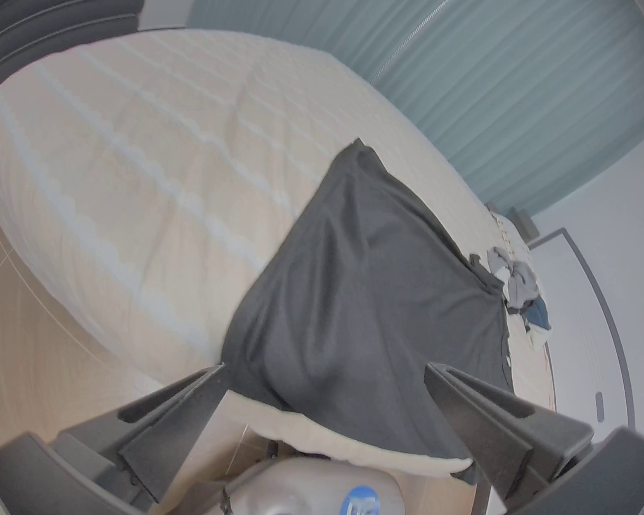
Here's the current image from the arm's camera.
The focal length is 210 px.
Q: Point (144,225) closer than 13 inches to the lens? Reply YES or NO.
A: YES.
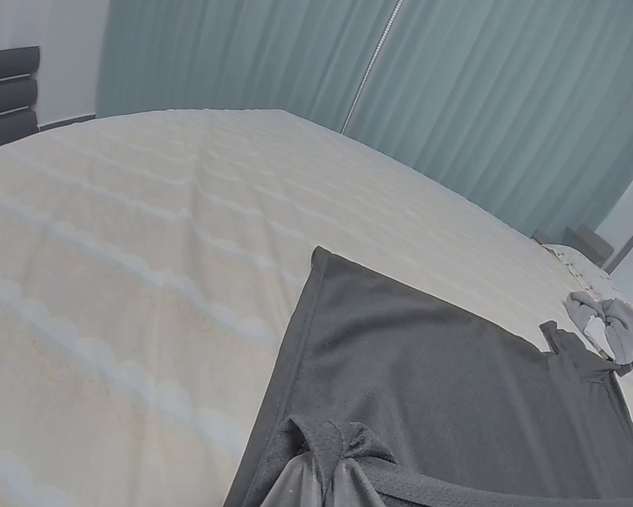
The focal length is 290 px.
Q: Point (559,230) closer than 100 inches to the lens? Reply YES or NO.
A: YES.
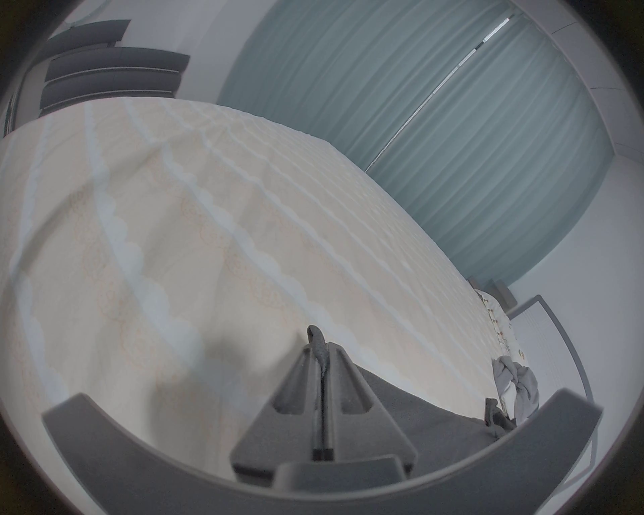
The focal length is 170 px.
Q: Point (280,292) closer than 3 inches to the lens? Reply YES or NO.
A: NO.
